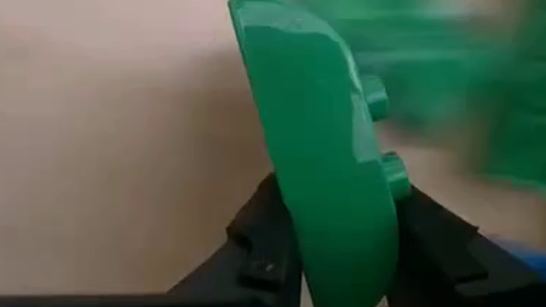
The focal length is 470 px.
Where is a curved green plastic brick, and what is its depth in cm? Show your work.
Location: (341, 182)
Opposite edges: (294, 4), (377, 303)
Span in pixels = sqrt((377 - 294)^2 + (303 - 4)^2) = 310 px
Physical span ≈ 5.4 cm
Depth = focal length * physical span / span in pixels = 470 * 5.4 / 310 = 8.2 cm
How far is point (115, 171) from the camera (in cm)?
12.7
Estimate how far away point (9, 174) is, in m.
0.119
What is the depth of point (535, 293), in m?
0.039
